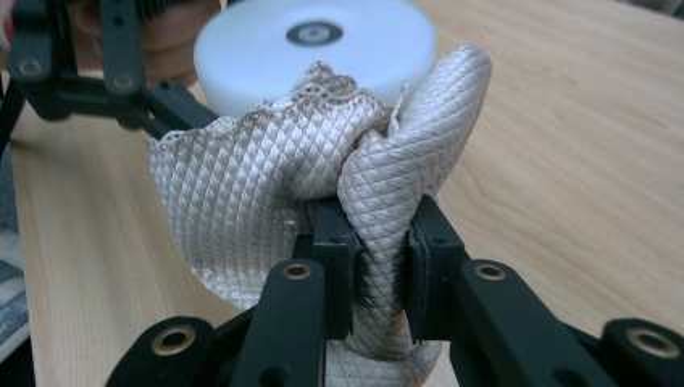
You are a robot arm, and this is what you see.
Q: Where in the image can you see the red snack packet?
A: I don't see any red snack packet in this image.
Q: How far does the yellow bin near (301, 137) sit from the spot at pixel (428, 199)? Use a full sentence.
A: I can't tell, because I don't see any yellow bin.
Q: Find a cream cloth. Give the pixel, then the depth in meters.
A: (323, 162), 0.082 meters
